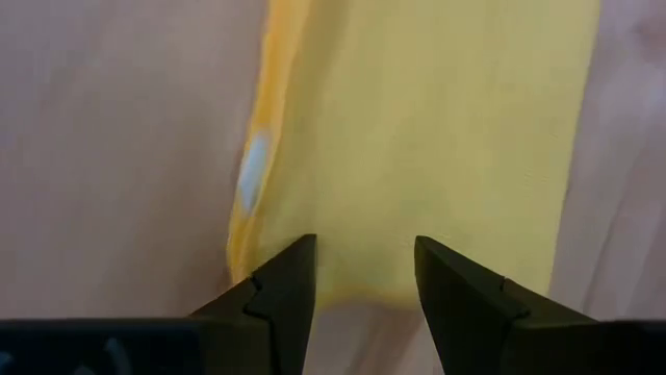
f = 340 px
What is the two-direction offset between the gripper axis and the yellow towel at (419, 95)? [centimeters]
2cm right and 5cm up.
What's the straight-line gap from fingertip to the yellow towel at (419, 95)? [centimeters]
Approximately 6cm.
